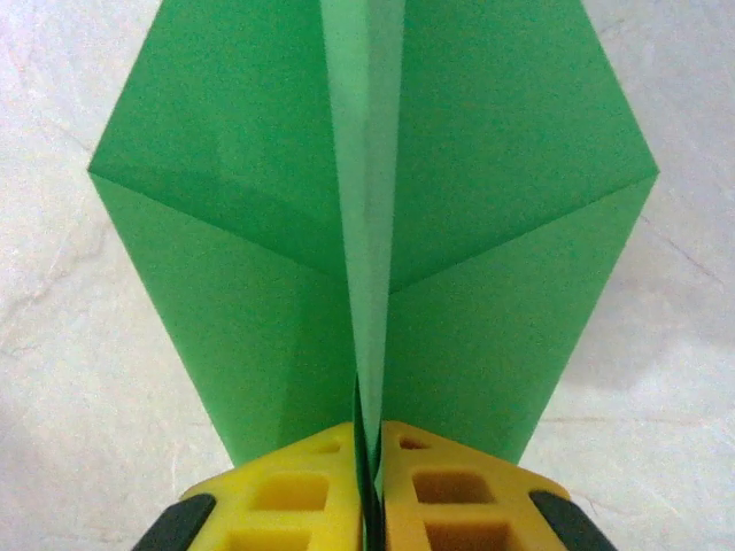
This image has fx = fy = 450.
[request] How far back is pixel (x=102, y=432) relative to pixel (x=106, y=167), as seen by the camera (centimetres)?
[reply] That's about 5.2 cm.
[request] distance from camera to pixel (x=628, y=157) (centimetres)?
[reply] Approximately 7.6 cm.
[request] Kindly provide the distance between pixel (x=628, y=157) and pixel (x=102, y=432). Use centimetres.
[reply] Around 15.2 cm, point to point.
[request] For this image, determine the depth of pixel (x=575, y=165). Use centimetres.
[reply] It's about 7.6 cm away.
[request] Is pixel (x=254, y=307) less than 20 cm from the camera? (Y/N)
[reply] Y.
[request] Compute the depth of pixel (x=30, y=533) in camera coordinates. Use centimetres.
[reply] Somewhere near 14.8 cm.
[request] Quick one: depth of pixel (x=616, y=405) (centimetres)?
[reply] 10.6 cm or so.
